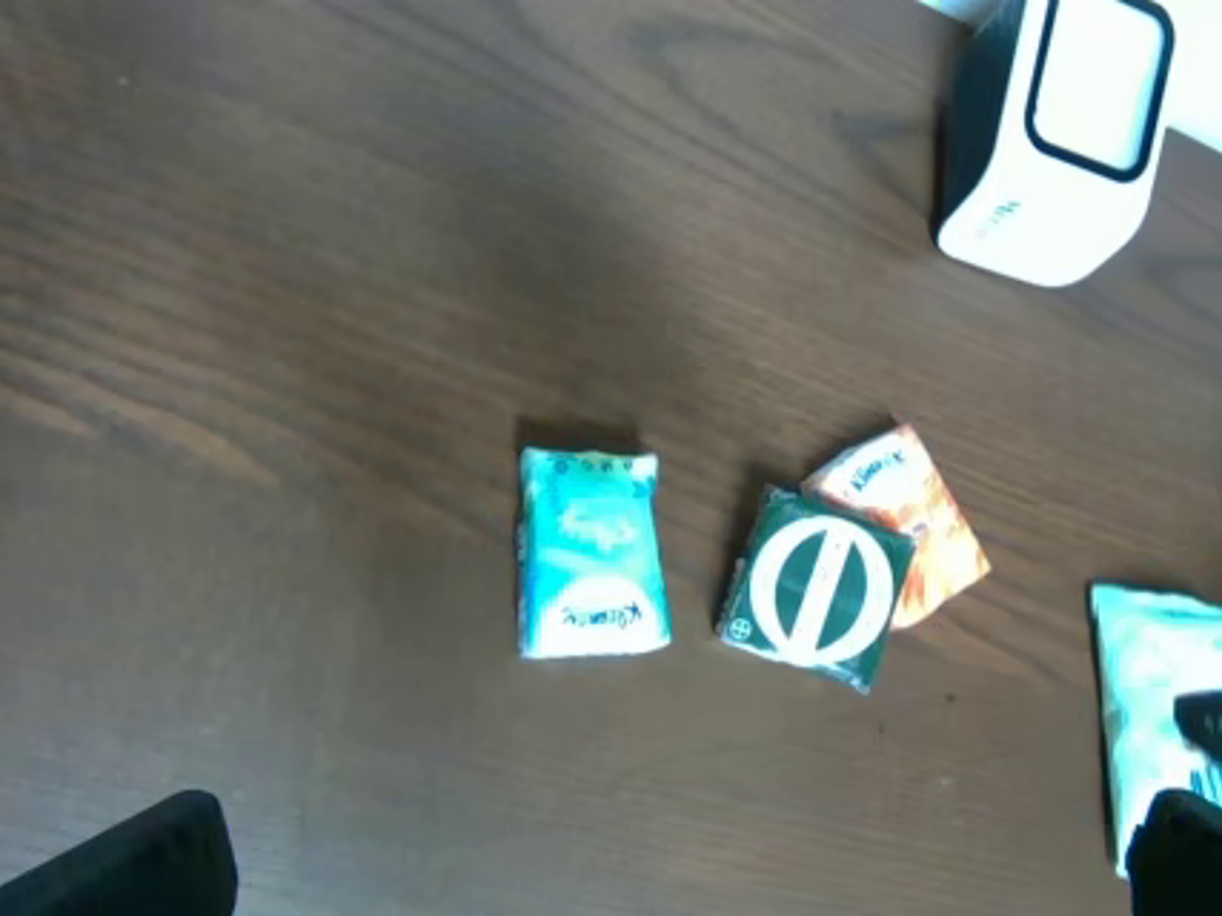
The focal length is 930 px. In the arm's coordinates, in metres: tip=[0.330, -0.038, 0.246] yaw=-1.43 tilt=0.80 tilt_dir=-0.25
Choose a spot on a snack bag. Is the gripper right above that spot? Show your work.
Snack bag: at (880, 482)
Spot straight below the gripper: (402, 791)
Offset right in the picture ≈ 0.178 m
Offset up in the picture ≈ 0.126 m
Picture right, in the arm's axes = (cos(yaw), sin(yaw)) = (cos(-1.43), sin(-1.43)) = (0.140, -0.990)
Picture up, in the arm's axes = (-sin(yaw), cos(yaw)) = (0.990, 0.140)
Move = offset right * picture right + offset up * picture up = 0.178 * (0.140, -0.990) + 0.126 * (0.990, 0.140) = (0.150, -0.159) m
Target = tip + move = (0.330, -0.038) + (0.150, -0.159) = (0.480, -0.197) m
Distance to move = sqrt(0.150^2 + (-0.159)^2) = 0.219 m
Lined up (within 0.02 m)? 0.219 >= 0.02, so no
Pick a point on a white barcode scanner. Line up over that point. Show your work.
White barcode scanner: at (1051, 156)
Spot straight below the gripper: (402, 791)
Offset right in the picture ≈ 0.248 m
Offset up in the picture ≈ 0.276 m
Picture right, in the arm's axes = (cos(yaw), sin(yaw)) = (cos(-1.43), sin(-1.43)) = (0.140, -0.990)
Picture up, in the arm's axes = (-sin(yaw), cos(yaw)) = (0.990, 0.140)
Move = offset right * picture right + offset up * picture up = 0.248 * (0.140, -0.990) + 0.276 * (0.990, 0.140) = (0.308, -0.207) m
Target = tip + move = (0.330, -0.038) + (0.308, -0.207) = (0.638, -0.245) m
Distance to move = sqrt(0.308^2 + (-0.207)^2) = 0.371 m
Lined up before moving (within 0.02 m)? 0.371 >= 0.02, so no
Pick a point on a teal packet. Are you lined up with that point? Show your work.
Teal packet: at (593, 585)
Spot straight below the gripper: (402, 791)
Offset right in the picture ≈ 0.056 m
Offset up in the picture ≈ 0.071 m
Picture right, in the arm's axes = (cos(yaw), sin(yaw)) = (cos(-1.43), sin(-1.43)) = (0.140, -0.990)
Picture up, in the arm's axes = (-sin(yaw), cos(yaw)) = (0.990, 0.140)
Move = offset right * picture right + offset up * picture up = 0.056 * (0.140, -0.990) + 0.071 * (0.990, 0.140) = (0.078, -0.045) m
Target = tip + move = (0.330, -0.038) + (0.078, -0.045) = (0.408, -0.083) m
Distance to move = sqrt(0.078^2 + (-0.045)^2) = 0.090 m
Lined up (within 0.02 m)? 0.090 >= 0.02, so no
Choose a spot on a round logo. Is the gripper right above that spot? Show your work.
Round logo: at (848, 545)
Spot straight below the gripper: (402, 791)
Offset right in the picture ≈ 0.154 m
Offset up in the picture ≈ 0.093 m
Picture right, in the arm's axes = (cos(yaw), sin(yaw)) = (cos(-1.43), sin(-1.43)) = (0.140, -0.990)
Picture up, in the arm's axes = (-sin(yaw), cos(yaw)) = (0.990, 0.140)
Move = offset right * picture right + offset up * picture up = 0.154 * (0.140, -0.990) + 0.093 * (0.990, 0.140) = (0.114, -0.139) m
Target = tip + move = (0.330, -0.038) + (0.114, -0.139) = (0.444, -0.177) m
Distance to move = sqrt(0.114^2 + (-0.139)^2) = 0.180 m
Lined up (within 0.02 m)? 0.180 >= 0.02, so no
